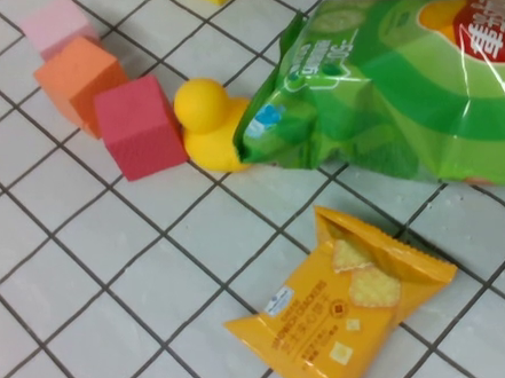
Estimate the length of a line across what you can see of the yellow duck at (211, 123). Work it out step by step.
Physical size ≈ 4.6 cm
Opposite edges: (211, 79), (211, 170)
Size in the image = 170 − 79 = 91 px
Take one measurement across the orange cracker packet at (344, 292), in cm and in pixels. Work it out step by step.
Physical size ≈ 7.6 cm
Opposite edges: (285, 377), (385, 235)
Size in the image = √((385 − 285)² + (377 − 235)²) = 174 px
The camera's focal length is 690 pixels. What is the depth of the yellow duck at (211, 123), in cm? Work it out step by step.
Distance from the camera = focal length × physical size ÷ size in the image = 690 × 4.6 ÷ 91 = 34.9 cm
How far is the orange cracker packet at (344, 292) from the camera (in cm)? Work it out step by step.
Distance from the camera = focal length × physical size ÷ size in the image = 690 × 7.6 ÷ 174 = 30.1 cm
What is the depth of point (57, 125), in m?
0.405
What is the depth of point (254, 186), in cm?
36.0
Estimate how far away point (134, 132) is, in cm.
35.2
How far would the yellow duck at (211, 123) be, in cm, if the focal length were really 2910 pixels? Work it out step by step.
Distance from the camera = focal length × physical size ÷ size in the image = 2910 × 4.6 ÷ 91 = 147.1 cm
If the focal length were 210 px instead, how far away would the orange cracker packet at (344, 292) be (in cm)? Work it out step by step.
Distance from the camera = focal length × physical size ÷ size in the image = 210 × 7.6 ÷ 174 = 9.2 cm
